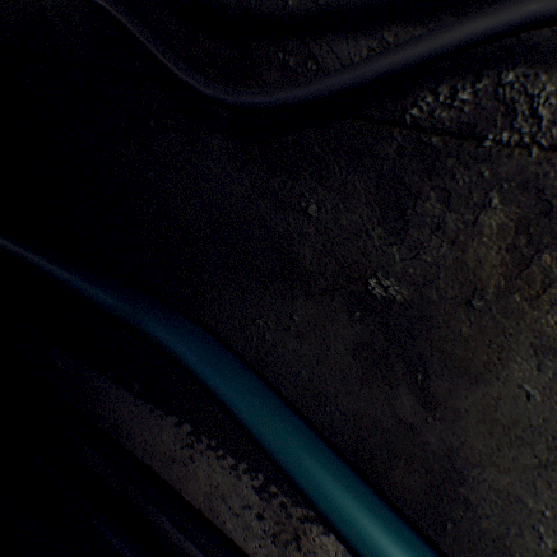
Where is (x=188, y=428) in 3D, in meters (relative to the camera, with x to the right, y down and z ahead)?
(-0.25, 0.43, 1.18)

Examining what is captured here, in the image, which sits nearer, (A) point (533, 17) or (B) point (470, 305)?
(A) point (533, 17)

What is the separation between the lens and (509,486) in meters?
0.70

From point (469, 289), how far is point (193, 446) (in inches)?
34.2

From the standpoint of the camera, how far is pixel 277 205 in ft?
3.23

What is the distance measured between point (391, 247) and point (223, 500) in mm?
822

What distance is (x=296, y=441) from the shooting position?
0.84 metres

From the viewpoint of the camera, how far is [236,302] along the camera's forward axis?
1.08 m

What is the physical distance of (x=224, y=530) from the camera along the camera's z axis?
3.66 feet

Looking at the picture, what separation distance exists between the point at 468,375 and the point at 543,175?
1.25 ft

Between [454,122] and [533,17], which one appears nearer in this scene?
[533,17]

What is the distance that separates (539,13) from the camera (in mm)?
528

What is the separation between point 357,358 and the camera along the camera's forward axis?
904mm

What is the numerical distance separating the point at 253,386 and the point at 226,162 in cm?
56

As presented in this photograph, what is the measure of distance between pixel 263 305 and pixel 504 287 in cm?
55

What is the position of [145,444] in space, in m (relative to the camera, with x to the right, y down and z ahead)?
(-0.40, 0.51, 1.27)

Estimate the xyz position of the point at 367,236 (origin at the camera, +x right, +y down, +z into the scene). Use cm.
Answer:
(19, -9, 87)

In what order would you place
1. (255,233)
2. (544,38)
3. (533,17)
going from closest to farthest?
(533,17) → (544,38) → (255,233)

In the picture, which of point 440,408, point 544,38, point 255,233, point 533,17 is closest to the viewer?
point 533,17

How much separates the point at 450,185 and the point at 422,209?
7cm

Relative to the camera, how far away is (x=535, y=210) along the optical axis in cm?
66

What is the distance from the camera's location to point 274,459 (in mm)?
867
